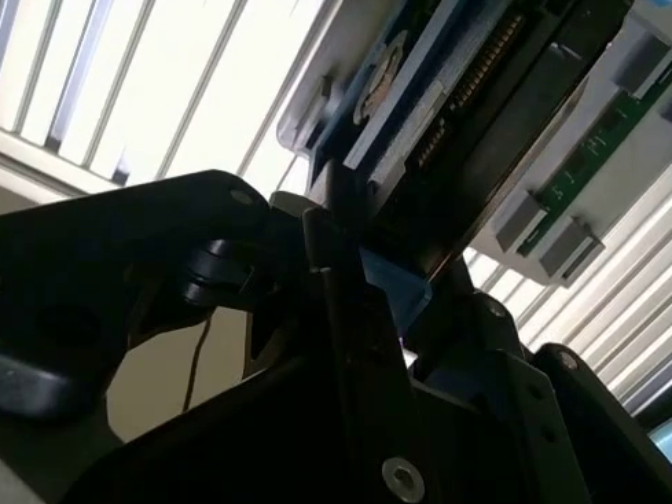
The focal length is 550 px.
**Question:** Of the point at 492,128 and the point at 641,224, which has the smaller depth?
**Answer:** The point at 492,128.

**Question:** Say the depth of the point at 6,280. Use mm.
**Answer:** 72 millimeters.

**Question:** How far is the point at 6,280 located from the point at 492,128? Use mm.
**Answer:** 101 millimeters.

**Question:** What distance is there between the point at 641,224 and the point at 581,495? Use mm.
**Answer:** 314 millimeters.

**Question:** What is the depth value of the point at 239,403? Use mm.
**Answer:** 74 millimeters.

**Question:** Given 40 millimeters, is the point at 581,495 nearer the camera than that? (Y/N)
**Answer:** N.

